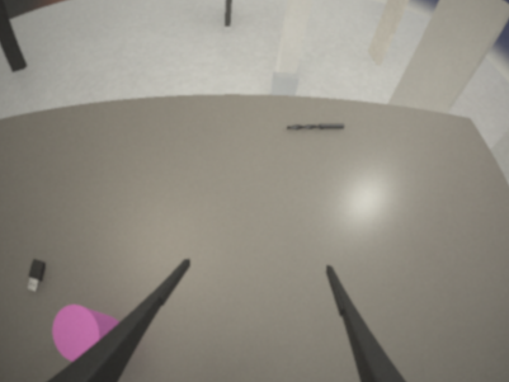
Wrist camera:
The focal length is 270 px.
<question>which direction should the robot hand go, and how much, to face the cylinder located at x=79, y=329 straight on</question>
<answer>Approximately 129 millimetres to the left and 59 millimetres down.</answer>
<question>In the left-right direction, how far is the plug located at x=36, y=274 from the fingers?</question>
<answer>Maybe 228 millimetres to the left.</answer>
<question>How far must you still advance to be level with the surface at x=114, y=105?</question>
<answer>213 millimetres forward.</answer>
